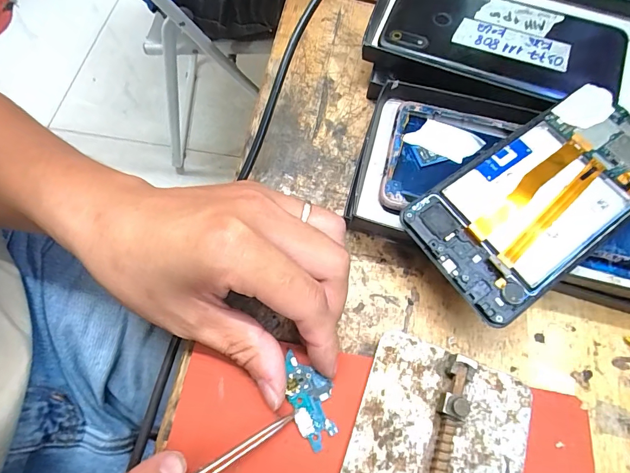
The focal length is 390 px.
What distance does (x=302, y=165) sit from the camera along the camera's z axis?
25.8cm

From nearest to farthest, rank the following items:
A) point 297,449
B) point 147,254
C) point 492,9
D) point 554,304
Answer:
point 147,254 → point 297,449 → point 554,304 → point 492,9

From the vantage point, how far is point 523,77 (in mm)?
242

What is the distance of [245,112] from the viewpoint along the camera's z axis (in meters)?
1.096

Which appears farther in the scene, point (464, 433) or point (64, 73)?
point (64, 73)

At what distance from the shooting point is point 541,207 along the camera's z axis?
204mm

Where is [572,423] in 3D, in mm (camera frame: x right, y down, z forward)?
(128, 93, 205)

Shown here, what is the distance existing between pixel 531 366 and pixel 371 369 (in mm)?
88

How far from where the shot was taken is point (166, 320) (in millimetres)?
188

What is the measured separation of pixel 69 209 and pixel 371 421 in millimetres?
184

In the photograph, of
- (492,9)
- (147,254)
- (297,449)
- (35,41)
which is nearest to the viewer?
(147,254)

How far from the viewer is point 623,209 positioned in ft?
0.673

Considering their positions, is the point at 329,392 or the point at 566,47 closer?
the point at 329,392

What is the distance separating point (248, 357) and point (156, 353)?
0.551 feet

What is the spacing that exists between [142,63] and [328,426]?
1217mm

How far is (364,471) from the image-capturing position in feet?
0.629

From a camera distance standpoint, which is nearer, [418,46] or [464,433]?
[464,433]

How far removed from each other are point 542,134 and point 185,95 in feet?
3.700

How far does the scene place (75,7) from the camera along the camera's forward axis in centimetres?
123.4

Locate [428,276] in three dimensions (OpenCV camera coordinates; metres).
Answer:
(0.066, 0.023, 0.234)

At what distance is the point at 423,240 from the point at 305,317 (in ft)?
0.235

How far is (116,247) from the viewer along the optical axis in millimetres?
181

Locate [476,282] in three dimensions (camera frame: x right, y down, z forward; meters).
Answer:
(0.078, 0.022, 0.195)
